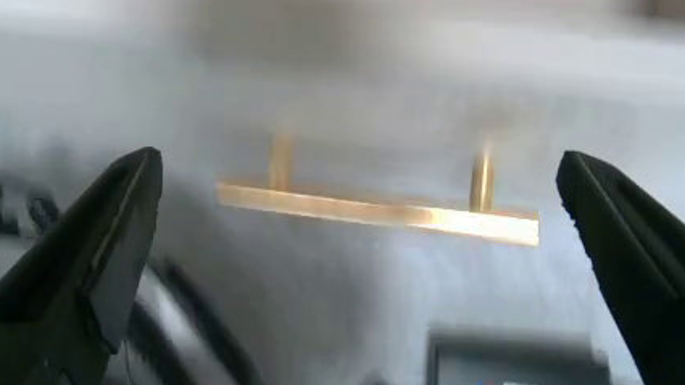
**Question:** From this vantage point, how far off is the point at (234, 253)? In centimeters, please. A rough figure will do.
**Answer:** Close to 72 centimeters.

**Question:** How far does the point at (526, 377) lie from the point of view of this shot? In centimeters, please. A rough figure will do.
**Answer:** Around 71 centimeters.

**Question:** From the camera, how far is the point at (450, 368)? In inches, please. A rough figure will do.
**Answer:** The depth is 28 inches.

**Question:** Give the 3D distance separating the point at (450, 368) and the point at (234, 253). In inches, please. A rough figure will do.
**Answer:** Straight line: 13 inches.

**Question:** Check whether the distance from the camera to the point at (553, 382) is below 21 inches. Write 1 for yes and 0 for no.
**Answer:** 0

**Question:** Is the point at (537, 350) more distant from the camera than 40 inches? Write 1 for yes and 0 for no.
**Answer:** 0

